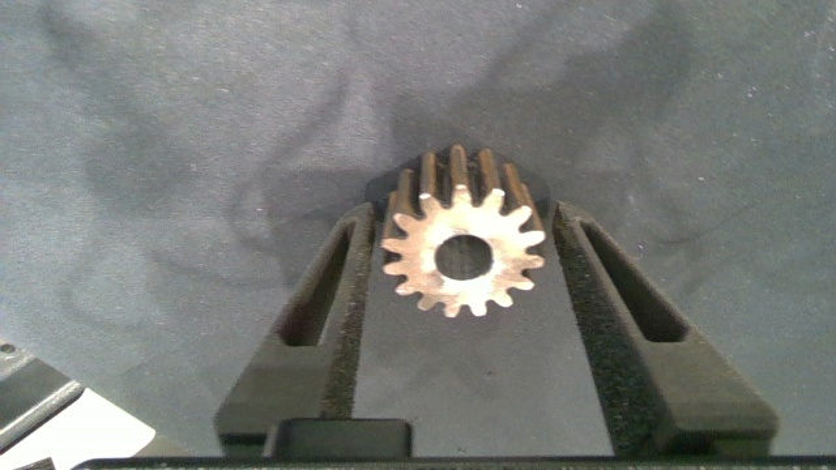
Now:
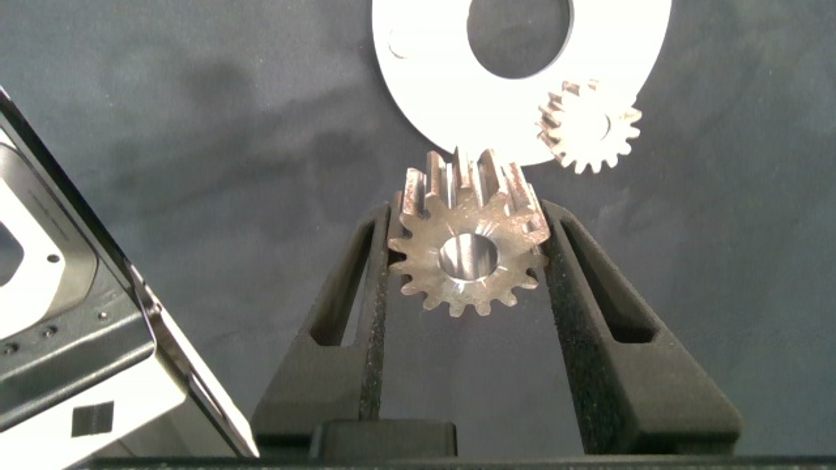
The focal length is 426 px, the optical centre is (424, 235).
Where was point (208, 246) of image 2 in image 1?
[23, 236]
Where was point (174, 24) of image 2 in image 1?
out of view
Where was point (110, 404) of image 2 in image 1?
[49, 461]
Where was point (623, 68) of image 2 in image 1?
out of view
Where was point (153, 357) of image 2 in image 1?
[93, 391]
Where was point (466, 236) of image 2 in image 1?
moved
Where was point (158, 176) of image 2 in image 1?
out of view
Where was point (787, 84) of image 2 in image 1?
out of view
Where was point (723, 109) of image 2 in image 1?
out of view
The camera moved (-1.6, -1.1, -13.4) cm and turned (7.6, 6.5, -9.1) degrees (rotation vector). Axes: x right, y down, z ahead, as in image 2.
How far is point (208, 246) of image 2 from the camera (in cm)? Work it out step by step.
Same point in image 1: (23, 236)
Lens distortion: small
With the camera's turn undone = (23, 236) rotated by (-7.6, -6.5, 9.1) degrees = (-78, 220)
Disparity in x = -78 - 208 = -286 px
Pixels from centre = -78 - 424 = -502 px
Depth = (focal length × move right - pixels from centre × move ahead) / disparity = (426 × (-1.6) - (-502) × (-13.4)) / (-286) = (-681.6 - 6726.8) / (-286) = -7408.4 / (-286) = 25.9 cm
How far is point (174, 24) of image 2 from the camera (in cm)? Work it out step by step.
Same point in image 1: out of view, so can't triangulate
Depth ≈ 20.5 cm
